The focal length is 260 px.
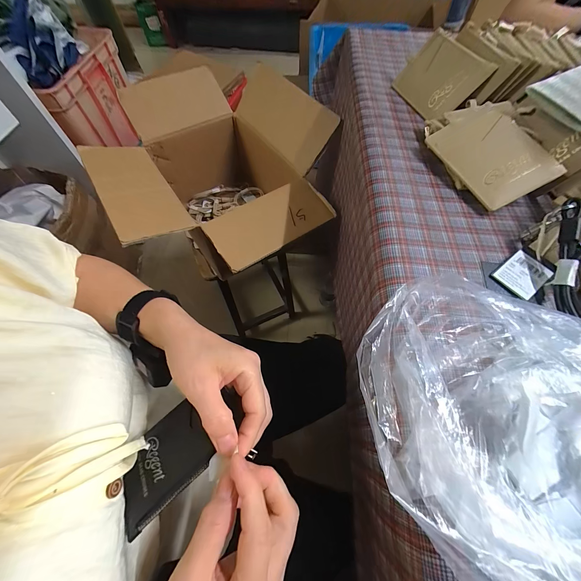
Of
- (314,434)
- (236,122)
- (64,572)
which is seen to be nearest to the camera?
(64,572)

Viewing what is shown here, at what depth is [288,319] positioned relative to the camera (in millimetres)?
1011

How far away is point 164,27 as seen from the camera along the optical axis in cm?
161.1

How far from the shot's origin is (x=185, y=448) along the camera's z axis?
0.706ft

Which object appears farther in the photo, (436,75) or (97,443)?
(436,75)

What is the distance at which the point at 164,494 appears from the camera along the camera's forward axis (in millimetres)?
198

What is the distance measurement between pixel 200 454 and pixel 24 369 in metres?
0.136

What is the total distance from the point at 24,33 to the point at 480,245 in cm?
118.1

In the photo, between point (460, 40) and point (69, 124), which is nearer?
point (460, 40)

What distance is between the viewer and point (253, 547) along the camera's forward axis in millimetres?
155

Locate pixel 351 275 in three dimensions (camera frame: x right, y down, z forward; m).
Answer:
(0.080, -0.020, 0.341)

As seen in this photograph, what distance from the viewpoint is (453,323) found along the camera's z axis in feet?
0.653

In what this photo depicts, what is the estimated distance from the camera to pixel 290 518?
180 millimetres

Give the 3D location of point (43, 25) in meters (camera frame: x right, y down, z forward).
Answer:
(-0.679, -0.728, 0.712)

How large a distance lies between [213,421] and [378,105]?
1.390 ft

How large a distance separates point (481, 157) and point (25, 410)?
43.3 centimetres

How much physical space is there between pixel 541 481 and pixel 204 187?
686mm

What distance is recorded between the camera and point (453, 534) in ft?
0.425

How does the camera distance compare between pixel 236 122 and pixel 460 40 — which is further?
pixel 236 122

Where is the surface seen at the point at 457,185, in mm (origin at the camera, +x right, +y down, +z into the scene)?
(176, -111, 273)

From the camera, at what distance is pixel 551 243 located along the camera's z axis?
8.82 inches

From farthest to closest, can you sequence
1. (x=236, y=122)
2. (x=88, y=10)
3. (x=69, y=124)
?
(x=88, y=10)
(x=69, y=124)
(x=236, y=122)

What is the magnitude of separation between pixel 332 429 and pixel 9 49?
4.026 feet
